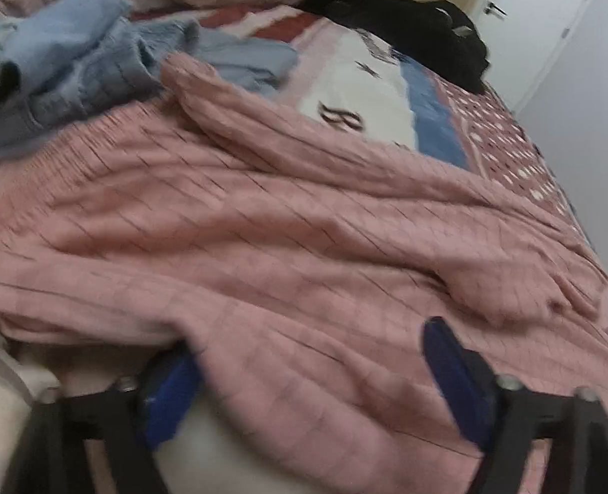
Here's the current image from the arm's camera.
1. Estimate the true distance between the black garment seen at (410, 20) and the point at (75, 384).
about 89.1 centimetres
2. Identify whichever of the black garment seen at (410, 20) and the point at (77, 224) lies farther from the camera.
the black garment seen at (410, 20)
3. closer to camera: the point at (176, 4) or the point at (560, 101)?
the point at (176, 4)
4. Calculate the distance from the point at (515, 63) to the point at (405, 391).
about 276.1 centimetres
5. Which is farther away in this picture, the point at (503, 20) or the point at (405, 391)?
the point at (503, 20)
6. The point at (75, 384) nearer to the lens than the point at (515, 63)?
yes
